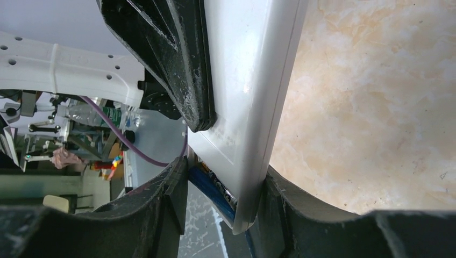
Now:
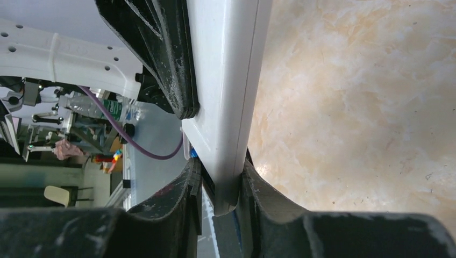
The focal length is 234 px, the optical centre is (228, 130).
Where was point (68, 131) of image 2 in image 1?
[65, 140]
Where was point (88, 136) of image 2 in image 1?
[86, 143]
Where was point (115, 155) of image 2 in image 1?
[114, 162]
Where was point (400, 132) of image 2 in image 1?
[411, 132]
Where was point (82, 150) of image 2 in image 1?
[80, 157]
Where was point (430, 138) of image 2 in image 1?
[443, 137]
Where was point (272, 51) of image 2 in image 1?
hidden
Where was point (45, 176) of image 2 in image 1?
[43, 185]
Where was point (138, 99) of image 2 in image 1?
[141, 106]
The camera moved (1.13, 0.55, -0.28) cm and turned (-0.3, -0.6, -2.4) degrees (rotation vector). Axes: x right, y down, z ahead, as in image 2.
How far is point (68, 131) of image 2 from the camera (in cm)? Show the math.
In image 1: (65, 140)
Lens distortion: small
Corrected for the turn = (65, 140) rotated by (0.3, 0.6, 2.4) degrees = (68, 132)
Disparity in y = 132 - 131 = 1 px, too small to triangulate
Depth by eye: about 264.1 cm
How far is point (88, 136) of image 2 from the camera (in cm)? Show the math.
In image 1: (86, 143)
Lens distortion: small
Corrected for the turn = (86, 143) rotated by (0.3, 0.6, 2.4) degrees = (89, 136)
Disparity in x = 89 - 88 = 1 px, too small to triangulate
Depth by eye: about 352.7 cm
